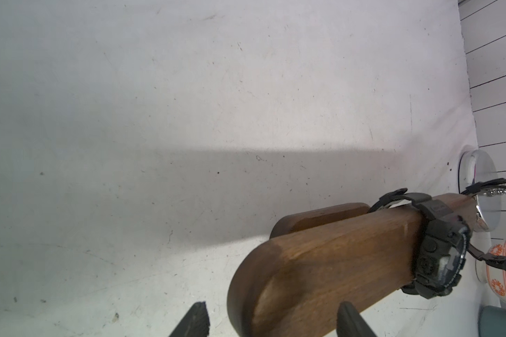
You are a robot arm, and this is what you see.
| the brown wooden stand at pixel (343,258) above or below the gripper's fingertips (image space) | above |
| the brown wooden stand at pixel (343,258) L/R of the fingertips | right |
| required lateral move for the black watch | right |
